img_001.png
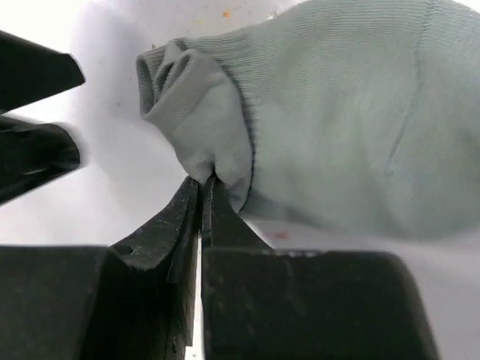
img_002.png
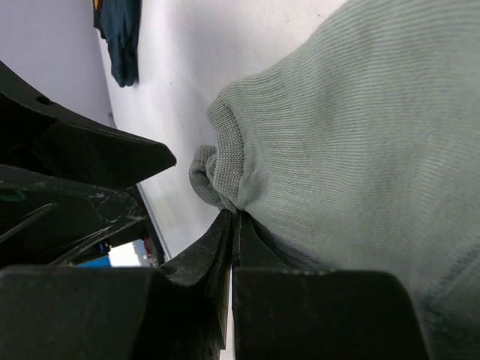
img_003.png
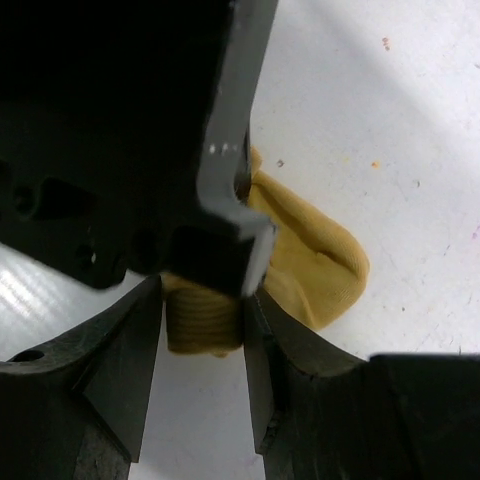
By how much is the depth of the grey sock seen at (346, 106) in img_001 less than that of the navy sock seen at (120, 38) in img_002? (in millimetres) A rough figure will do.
160 mm
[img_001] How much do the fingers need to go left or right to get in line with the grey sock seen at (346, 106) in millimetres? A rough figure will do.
Right by 48 mm
